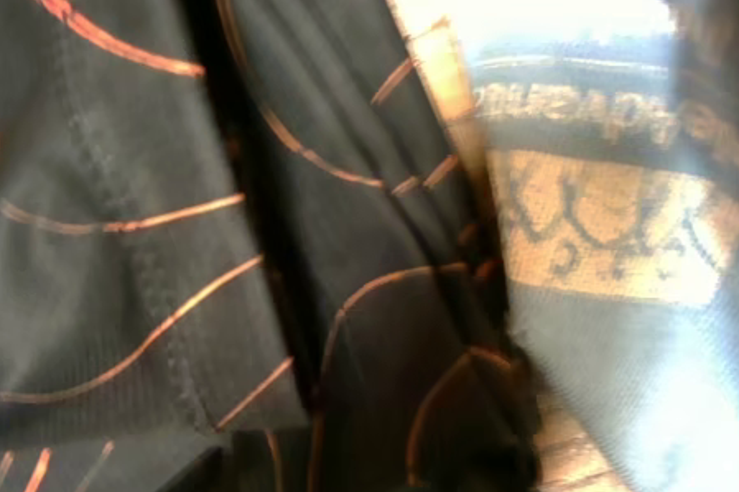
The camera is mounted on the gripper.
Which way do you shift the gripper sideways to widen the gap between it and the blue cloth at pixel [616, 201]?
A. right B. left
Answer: B.
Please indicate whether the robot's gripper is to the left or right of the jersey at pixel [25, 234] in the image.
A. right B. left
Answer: A.
